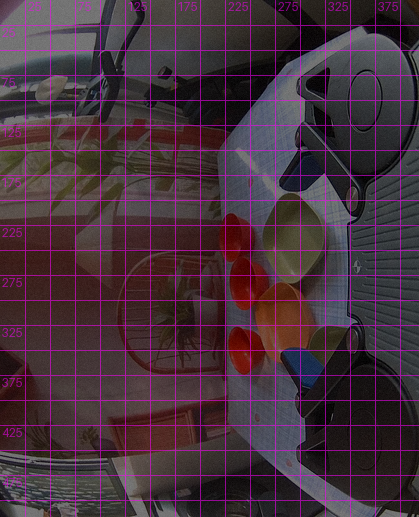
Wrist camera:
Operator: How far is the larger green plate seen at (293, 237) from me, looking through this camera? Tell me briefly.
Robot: 45.9 cm from the camera.
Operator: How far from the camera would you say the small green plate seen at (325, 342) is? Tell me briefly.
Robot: Somewhere near 37.3 cm.
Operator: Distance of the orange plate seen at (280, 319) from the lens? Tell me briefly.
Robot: About 50.2 cm from the camera.
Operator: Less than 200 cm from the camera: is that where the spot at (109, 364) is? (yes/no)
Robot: Yes.
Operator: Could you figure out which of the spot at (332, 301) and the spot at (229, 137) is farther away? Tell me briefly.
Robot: The spot at (229, 137), by depth.
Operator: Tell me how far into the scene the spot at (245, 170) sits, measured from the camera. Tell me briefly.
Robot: It's roughly 61.3 cm from the lens.
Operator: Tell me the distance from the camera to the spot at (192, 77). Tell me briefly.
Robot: Its depth is about 74.2 cm.
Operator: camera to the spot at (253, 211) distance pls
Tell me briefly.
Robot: Approximately 59.0 cm.
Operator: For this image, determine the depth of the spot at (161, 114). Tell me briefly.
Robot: Somewhere near 101.0 cm.
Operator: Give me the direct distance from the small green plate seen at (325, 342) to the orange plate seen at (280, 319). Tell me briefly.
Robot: It comes to 14.0 cm.
